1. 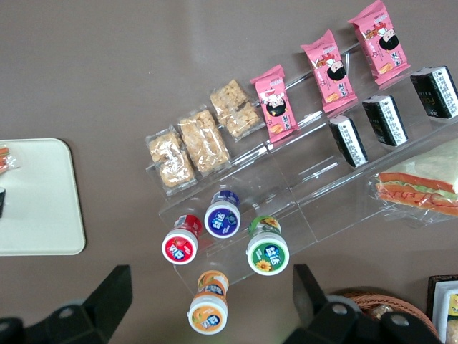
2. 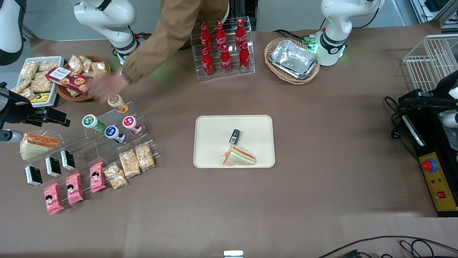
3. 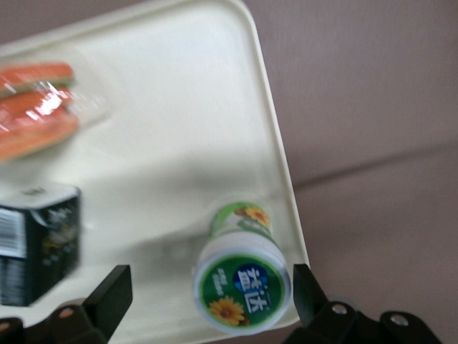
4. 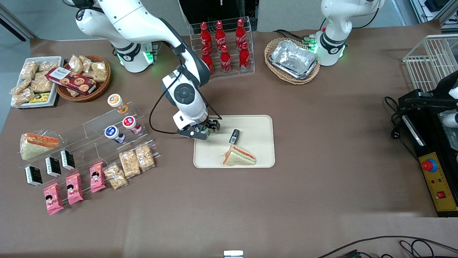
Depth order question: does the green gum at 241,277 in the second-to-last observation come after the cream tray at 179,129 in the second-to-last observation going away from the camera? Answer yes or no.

no

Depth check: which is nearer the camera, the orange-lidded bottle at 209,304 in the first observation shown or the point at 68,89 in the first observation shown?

the orange-lidded bottle at 209,304 in the first observation shown

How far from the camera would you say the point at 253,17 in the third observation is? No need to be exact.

approximately 20cm

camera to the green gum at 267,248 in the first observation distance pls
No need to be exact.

approximately 36cm

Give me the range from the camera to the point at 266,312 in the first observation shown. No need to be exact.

approximately 65cm

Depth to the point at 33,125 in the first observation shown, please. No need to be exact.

approximately 57cm

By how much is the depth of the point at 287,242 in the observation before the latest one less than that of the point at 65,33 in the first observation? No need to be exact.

30cm

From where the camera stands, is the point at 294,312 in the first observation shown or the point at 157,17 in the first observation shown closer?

the point at 157,17 in the first observation shown

